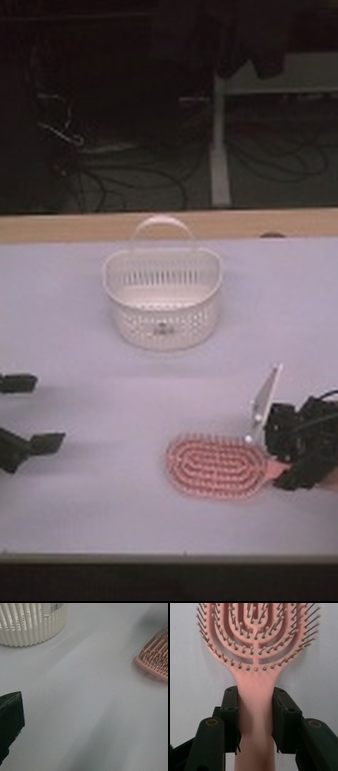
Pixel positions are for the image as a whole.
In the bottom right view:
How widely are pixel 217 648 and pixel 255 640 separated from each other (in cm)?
2.0

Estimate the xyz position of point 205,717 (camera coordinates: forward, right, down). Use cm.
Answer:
(11.1, -3.7, 2.3)

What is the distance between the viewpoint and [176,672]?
108 mm

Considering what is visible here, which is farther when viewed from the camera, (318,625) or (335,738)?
(318,625)

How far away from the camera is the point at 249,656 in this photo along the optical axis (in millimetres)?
78

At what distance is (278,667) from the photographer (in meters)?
0.080

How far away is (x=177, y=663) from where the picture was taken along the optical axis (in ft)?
0.354

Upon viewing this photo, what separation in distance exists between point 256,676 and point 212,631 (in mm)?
33

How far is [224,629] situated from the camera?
7.5 cm

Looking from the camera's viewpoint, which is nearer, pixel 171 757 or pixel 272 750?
pixel 171 757

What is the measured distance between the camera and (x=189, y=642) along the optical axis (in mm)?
107

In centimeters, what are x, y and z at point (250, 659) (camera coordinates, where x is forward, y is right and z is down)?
(7.9, -0.2, -1.4)

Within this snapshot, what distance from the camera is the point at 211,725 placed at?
0.062m

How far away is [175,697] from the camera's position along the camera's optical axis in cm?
11.0

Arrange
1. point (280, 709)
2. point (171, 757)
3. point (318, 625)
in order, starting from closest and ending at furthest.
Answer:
point (171, 757) < point (280, 709) < point (318, 625)

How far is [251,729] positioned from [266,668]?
33mm

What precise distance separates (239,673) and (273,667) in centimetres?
1.8

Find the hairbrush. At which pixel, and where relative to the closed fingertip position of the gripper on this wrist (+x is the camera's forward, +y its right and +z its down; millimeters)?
(259, 634), offset (-36, 5, -33)
